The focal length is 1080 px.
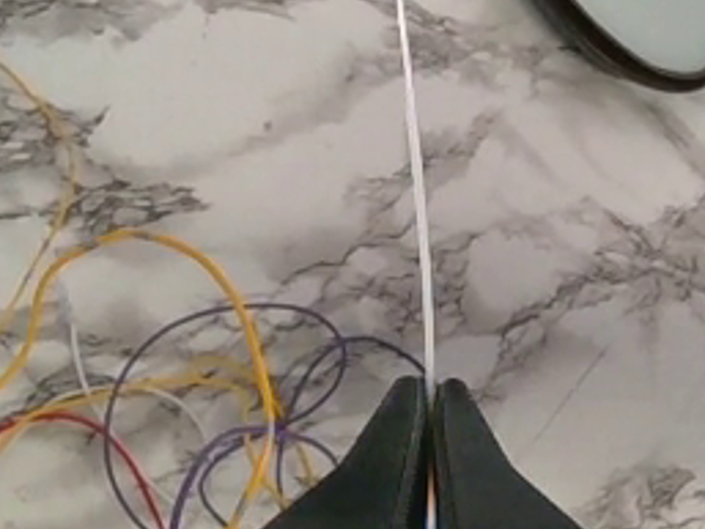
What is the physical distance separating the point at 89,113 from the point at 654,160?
362mm

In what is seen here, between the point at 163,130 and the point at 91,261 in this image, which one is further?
the point at 163,130

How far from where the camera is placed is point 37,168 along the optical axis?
0.430 m

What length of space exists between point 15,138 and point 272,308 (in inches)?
4.90

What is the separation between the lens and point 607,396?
0.561 m

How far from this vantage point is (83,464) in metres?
0.399

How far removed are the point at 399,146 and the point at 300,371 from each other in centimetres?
14.0

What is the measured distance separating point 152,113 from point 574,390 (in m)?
0.252

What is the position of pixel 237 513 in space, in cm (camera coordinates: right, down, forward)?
(-4.4, 9.7, 42.4)

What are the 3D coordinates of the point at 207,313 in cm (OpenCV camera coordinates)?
(-5.9, 2.0, 44.8)

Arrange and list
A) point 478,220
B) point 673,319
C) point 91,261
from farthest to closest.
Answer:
1. point 673,319
2. point 478,220
3. point 91,261

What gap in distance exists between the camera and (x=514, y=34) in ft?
2.054

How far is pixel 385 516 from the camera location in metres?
0.094

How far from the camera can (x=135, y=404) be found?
0.418 metres

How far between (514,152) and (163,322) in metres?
0.240

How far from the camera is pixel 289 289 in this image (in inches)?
18.71

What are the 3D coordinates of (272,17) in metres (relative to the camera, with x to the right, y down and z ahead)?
(-0.038, -0.120, 0.526)

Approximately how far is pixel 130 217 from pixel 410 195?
0.489 feet

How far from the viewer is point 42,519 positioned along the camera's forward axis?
385 mm

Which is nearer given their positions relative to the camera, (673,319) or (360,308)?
(360,308)

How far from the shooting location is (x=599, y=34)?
0.627 m

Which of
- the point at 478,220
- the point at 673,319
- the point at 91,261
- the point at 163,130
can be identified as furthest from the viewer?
the point at 673,319

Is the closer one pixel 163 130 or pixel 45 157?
pixel 45 157
